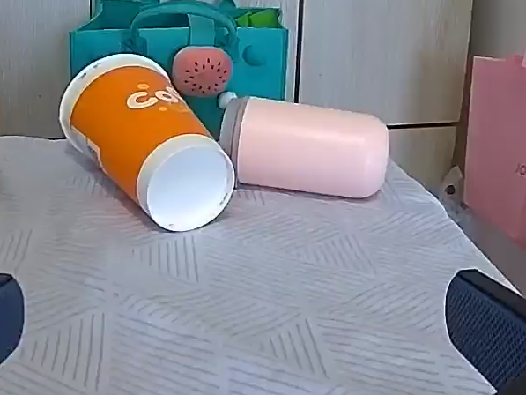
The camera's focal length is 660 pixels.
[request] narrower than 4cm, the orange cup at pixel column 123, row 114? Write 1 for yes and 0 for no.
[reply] 0
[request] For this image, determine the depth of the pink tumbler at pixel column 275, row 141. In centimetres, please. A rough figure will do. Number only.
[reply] 44
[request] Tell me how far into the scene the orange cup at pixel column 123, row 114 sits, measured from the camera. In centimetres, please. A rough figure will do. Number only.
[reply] 41
